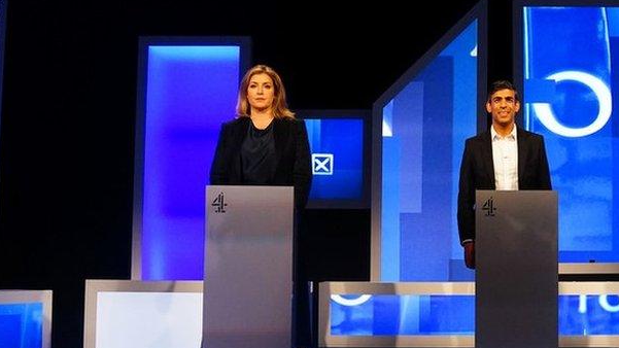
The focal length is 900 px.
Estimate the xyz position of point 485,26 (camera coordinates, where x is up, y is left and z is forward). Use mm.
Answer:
(844, -1006, 5148)

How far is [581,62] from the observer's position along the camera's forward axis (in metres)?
5.21

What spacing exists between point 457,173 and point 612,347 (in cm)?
132

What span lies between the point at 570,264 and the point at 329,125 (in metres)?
1.66

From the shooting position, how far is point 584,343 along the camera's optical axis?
15.5ft

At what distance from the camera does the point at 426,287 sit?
475cm

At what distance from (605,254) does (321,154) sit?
1.78m

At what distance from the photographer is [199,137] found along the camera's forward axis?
5.48 meters

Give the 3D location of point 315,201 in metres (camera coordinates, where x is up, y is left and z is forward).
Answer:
(-0.17, -0.04, 5.53)

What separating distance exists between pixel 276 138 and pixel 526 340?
4.22 ft

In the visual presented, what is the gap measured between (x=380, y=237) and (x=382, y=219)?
0.11m

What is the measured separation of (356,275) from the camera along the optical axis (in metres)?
5.52

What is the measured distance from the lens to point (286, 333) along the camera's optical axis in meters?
3.36

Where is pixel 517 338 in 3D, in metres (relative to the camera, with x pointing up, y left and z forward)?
(-0.65, -0.82, 3.52)

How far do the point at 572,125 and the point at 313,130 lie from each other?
5.04 feet

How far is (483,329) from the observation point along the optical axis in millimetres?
3534

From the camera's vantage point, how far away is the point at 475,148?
12.8 feet

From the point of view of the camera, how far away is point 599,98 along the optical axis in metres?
5.18

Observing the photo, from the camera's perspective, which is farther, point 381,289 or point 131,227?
point 131,227
